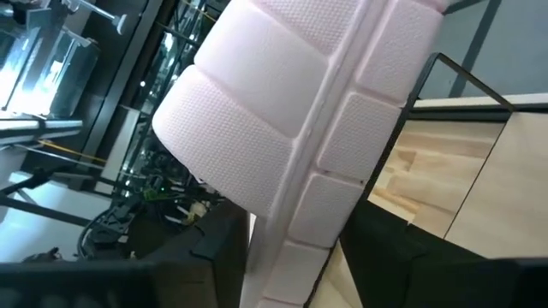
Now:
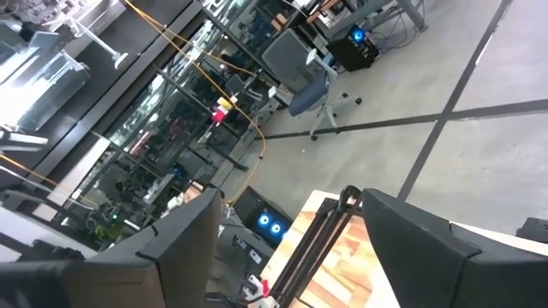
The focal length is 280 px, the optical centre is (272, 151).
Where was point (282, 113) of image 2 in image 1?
hidden
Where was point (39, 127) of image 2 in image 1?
[73, 112]
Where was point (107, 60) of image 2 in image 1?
[109, 27]
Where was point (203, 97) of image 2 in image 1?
hidden
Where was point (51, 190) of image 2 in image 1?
[103, 167]
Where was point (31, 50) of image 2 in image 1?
[32, 34]
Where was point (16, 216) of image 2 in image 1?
[82, 194]
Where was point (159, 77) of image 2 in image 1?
[169, 36]
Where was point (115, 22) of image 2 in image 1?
out of view
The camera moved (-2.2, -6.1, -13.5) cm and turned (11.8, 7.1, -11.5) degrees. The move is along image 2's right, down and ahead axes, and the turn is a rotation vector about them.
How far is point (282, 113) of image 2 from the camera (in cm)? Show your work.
Match in image 1: hidden, so can't triangulate
Depth ≈ 467.6 cm
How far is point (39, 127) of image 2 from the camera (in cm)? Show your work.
Match in image 1: (73, 112)
Lens distortion: small
Without the rotation = (73, 112) rotated by (-11.8, -7.1, 11.5) degrees = (29, 123)
Parallax in x = 29 − 39 = -10 px
Pixels from centre = 29 − 272 = -243 px
Depth = (focal length × move right − pixels from centre × move ahead) / parallax = (280 × (-2.2) − (-243) × (-13.5)) / (-10) = (-616 − 3280.5) / (-10) = -3896.5 / (-10) = 389.6 cm
